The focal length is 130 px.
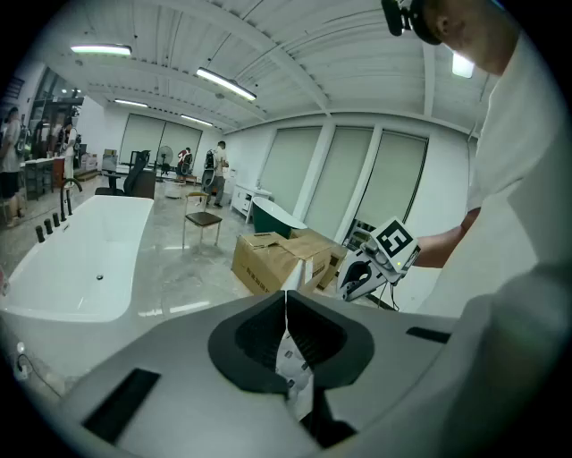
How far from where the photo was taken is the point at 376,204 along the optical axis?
1868mm

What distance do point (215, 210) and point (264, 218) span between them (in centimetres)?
161.4

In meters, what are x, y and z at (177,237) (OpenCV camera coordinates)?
(-1.523, 0.140, 1.603)

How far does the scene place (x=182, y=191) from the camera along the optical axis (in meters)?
3.650

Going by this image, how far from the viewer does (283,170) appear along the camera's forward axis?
3.064m

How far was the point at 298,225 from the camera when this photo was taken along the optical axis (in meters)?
2.335

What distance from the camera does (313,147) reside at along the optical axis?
2547 mm

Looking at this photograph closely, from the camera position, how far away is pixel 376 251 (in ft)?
0.755

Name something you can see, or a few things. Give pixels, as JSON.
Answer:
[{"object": "thin pale strip", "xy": [290, 353]}]

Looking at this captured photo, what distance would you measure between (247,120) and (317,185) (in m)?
3.678

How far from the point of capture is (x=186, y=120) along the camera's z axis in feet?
13.101

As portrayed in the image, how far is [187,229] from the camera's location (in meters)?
1.887

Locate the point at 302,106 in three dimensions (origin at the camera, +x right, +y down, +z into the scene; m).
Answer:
(0.366, -2.630, 2.322)

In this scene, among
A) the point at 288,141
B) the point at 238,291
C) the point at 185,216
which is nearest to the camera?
the point at 238,291

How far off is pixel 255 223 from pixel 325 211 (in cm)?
134.2

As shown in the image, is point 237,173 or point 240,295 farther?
point 237,173

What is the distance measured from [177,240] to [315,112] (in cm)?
327.2

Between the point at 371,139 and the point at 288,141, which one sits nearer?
the point at 371,139
